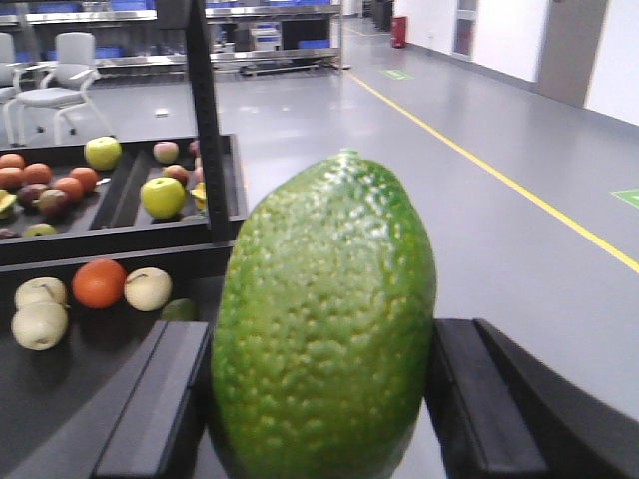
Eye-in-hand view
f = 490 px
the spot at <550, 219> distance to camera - 2900 mm
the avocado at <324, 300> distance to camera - 101 mm
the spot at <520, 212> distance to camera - 2996 mm
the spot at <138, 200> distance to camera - 1430 mm
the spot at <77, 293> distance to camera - 927 mm
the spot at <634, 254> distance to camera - 2498 mm
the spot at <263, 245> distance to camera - 113 mm
